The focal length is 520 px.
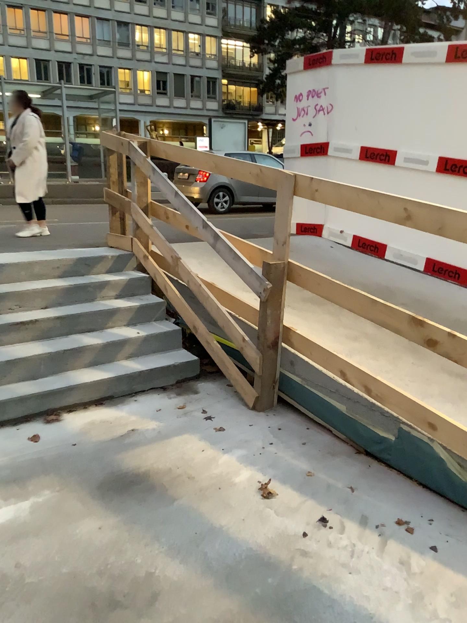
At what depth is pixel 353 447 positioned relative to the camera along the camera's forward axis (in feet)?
9.47

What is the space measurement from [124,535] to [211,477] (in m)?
0.57

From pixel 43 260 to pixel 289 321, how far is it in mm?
2160

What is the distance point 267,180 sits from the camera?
3.16 metres

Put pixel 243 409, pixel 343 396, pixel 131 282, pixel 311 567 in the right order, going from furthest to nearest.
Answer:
pixel 131 282, pixel 243 409, pixel 343 396, pixel 311 567

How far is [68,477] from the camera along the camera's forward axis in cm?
266

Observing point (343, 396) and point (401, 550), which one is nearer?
point (401, 550)

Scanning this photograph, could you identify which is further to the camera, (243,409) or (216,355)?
(216,355)

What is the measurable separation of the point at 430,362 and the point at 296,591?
1.73 m

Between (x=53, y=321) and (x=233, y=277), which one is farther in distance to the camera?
(x=233, y=277)

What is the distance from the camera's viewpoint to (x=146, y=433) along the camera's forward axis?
3115mm

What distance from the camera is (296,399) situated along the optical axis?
3287 mm

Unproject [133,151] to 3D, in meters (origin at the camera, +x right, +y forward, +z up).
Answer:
(-0.82, 4.27, 1.27)

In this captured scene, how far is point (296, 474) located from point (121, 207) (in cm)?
295

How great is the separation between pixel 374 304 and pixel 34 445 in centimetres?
206

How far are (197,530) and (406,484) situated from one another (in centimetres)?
107

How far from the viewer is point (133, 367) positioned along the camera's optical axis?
373 centimetres

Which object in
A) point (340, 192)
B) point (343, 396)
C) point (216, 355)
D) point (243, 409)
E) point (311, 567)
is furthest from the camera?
point (216, 355)

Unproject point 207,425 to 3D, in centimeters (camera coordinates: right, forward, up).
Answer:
(-16, 320, -75)

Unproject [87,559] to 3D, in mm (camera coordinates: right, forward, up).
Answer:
(-585, 2084, -1029)

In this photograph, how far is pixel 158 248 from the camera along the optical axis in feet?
14.0

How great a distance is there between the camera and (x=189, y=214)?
3.68 meters

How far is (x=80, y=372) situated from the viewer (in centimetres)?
358
